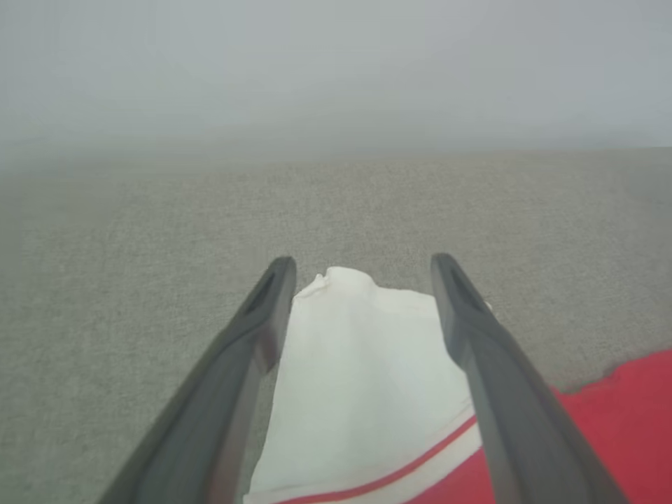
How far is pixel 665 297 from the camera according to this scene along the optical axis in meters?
0.238

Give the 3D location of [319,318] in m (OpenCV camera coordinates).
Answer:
(-0.010, 0.042, 0.225)

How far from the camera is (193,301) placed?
232 mm

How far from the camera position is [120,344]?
0.704ft

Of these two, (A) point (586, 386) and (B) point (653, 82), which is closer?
(A) point (586, 386)

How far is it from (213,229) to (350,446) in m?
0.180

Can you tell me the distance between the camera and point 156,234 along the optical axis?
26.9 centimetres

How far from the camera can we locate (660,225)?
287 mm

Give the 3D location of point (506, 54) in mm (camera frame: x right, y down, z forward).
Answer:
(219, -257, 406)

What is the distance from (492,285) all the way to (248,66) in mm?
356

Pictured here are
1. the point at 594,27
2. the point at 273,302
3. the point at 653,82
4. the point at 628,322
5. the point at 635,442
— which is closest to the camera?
the point at 273,302

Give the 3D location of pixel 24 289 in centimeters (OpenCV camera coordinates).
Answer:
(-20.1, 2.4, 23.7)

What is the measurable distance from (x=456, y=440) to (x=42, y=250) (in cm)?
30.1

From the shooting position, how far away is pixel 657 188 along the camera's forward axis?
324mm

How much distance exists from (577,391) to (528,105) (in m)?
0.437

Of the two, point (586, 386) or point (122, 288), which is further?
point (122, 288)

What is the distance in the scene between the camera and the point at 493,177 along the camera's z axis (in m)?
0.325

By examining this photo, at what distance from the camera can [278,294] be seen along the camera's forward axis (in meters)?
0.090

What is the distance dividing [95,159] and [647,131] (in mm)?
886

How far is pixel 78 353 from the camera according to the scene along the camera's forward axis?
0.211m

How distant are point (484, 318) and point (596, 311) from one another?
0.222 metres

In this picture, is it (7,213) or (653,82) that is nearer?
(7,213)

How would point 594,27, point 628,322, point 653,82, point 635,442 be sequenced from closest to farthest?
point 635,442
point 628,322
point 594,27
point 653,82
